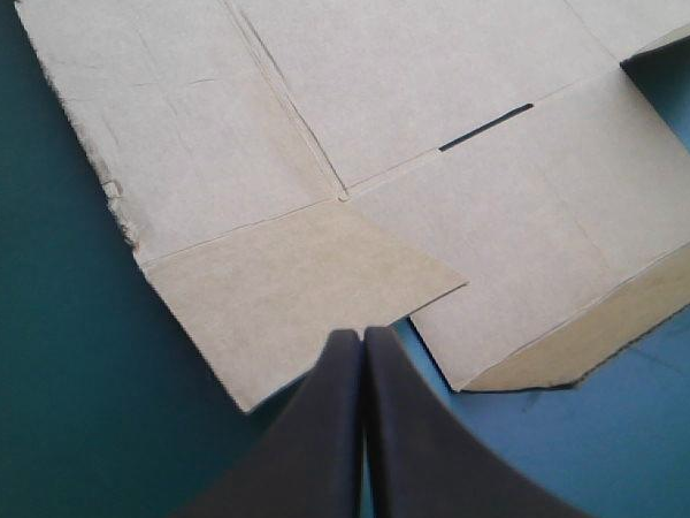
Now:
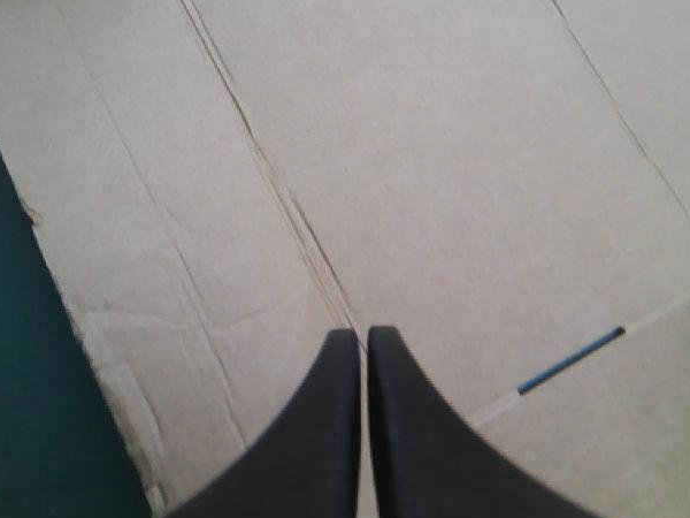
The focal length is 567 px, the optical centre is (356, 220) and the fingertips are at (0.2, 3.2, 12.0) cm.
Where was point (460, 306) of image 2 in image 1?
[388, 90]
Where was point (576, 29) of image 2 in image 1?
out of view
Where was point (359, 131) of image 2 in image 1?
out of view
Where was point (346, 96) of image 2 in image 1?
out of view
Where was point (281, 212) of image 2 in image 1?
[230, 19]
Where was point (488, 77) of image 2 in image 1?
out of view
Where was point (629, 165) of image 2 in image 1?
out of view
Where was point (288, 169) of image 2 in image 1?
out of view
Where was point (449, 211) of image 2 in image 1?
[378, 23]
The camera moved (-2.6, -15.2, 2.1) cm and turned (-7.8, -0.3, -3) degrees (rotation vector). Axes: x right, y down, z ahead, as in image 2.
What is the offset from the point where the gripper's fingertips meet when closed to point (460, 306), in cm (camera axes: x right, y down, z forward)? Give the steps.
Same point in image 1: (388, 90)
Lens distortion: small
With the camera's turn undone = (388, 90) rotated by (7.8, 0.3, 3) degrees = (402, 8)
Parallax in y = 8 - 306 = -298 px
Pixels from centre = 8 - 220 = -212 px
Depth = (focal length · move down - pixels from centre · move ahead) / parallax = (567 · (-15.2) - (-212) · 2.1) / (-298) = (-8618.4 - (-445.2)) / (-298) = -8173.2 / (-298) = 27.4 cm
Right of the camera = (x - centre x) · depth / focal length = (460 - 356) · 27.4 / 567 = 5.0 cm
Down from the camera = (y - centre y) · depth / focal length = (306 - 220) · 27.4 / 567 = 4.2 cm
Offset = (right, down, depth) - fingertips = (5.0, 4.2, 27.4) - (0.2, 3.2, 12.0) = (4.8, 1.0, 15.4) cm
Would closing now pinch that exact spot? no
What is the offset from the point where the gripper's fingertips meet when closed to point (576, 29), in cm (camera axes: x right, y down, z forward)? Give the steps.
Same point in image 1: out of view, so can't triangulate
Depth ≈ 30.8 cm
Right of the camera ≈ 11.8 cm
Down from the camera ≈ -10.3 cm
Offset = (right, down, depth) - fingertips = (11.8, -10.3, 30.8) - (0.2, 3.2, 12.0) = (11.6, -13.5, 18.8) cm
Would closing now pinch that exact spot? no
